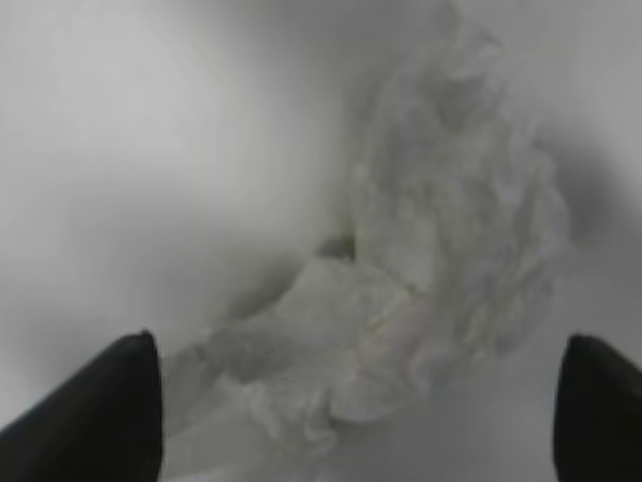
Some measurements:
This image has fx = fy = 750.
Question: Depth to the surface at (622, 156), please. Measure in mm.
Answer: 145 mm

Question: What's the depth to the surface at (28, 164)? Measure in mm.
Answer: 136 mm

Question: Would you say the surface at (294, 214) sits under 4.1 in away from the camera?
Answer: nope

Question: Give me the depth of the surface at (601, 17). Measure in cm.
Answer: 13.8 cm

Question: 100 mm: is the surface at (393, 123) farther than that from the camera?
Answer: yep

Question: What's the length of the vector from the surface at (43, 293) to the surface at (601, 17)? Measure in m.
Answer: 0.115 m

